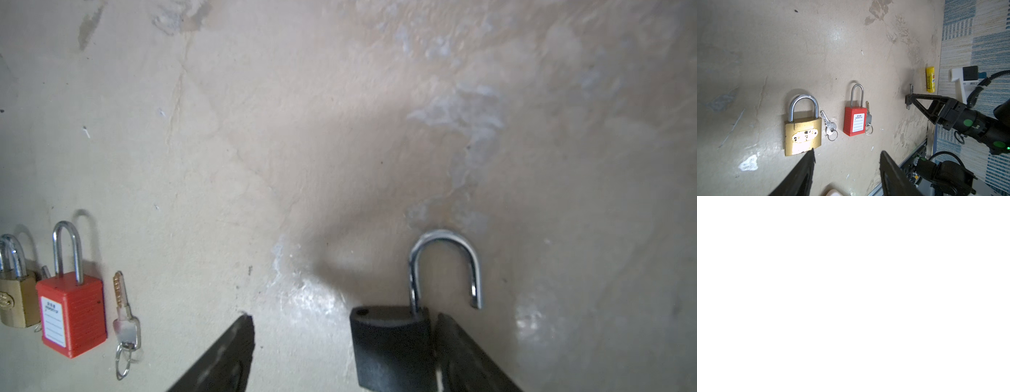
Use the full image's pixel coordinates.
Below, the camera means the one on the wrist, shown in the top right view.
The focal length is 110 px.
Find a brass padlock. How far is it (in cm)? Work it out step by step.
Location: (802, 134)
Edge pixels: (785, 125), (821, 125)
Span in pixels = 821 − 785 = 36 px
Physical span ≈ 4.5 cm
Distance = focal length × physical span / span in pixels = 110 × 4.5 / 36 = 13.8 cm
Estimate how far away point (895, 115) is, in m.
0.316
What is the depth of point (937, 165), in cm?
36.1
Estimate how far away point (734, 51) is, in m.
0.110
